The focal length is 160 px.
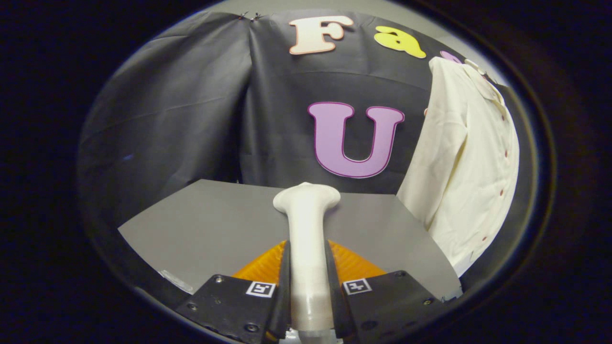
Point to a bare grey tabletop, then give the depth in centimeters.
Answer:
(214, 224), 20.5 centimeters

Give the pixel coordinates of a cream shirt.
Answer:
(468, 157)

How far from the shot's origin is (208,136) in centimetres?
36.1

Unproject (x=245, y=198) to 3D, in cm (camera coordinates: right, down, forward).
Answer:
(-13.0, 4.8, 29.5)

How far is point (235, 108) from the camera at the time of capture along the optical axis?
40.4 cm

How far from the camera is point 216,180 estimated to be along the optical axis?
0.429 m

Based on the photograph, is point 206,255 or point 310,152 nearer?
point 206,255

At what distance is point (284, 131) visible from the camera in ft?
1.689

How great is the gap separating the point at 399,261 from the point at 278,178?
504 mm

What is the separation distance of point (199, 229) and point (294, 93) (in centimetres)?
51.4

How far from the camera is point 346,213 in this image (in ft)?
0.855

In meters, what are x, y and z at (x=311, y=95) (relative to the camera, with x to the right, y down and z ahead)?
(0.007, -0.316, 0.455)

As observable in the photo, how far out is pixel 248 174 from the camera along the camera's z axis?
0.524 m

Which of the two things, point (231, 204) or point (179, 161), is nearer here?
point (231, 204)

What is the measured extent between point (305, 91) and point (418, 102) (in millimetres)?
392

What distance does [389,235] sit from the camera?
0.196 m

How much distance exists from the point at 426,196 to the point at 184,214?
421 mm

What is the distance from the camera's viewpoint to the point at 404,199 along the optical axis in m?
0.263

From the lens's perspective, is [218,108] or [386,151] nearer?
[218,108]
